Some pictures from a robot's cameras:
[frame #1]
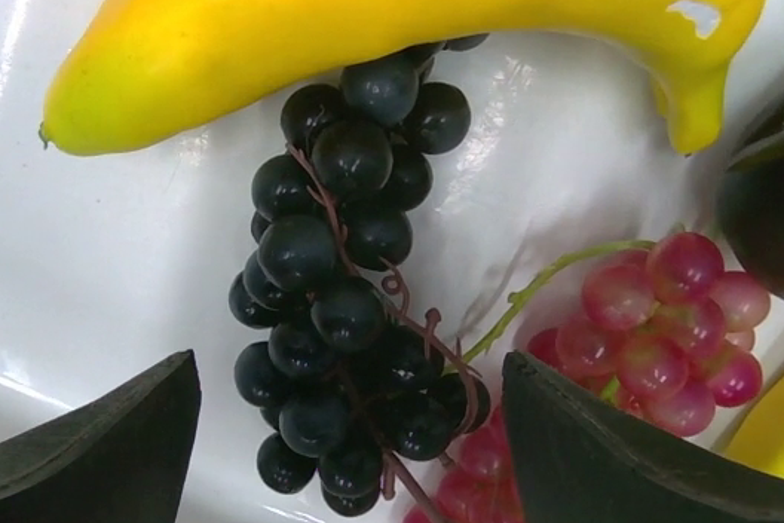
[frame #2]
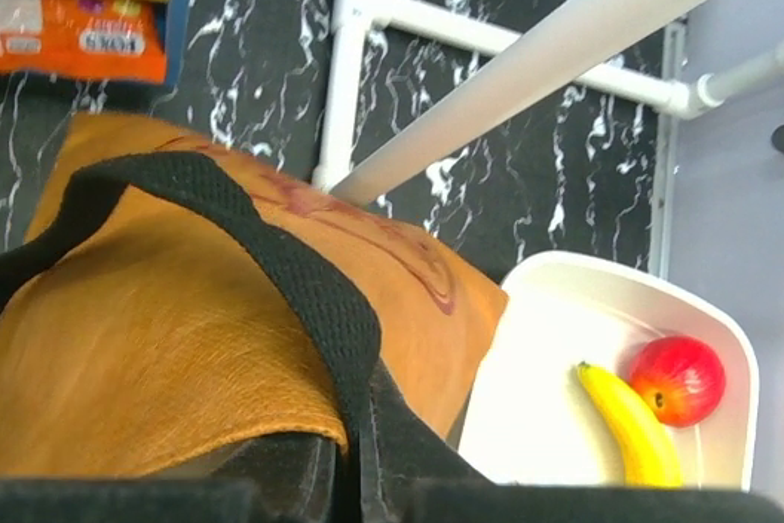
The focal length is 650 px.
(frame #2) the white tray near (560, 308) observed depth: 587 mm.
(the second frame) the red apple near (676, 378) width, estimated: 73 mm.
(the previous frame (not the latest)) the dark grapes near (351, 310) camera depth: 149 mm.
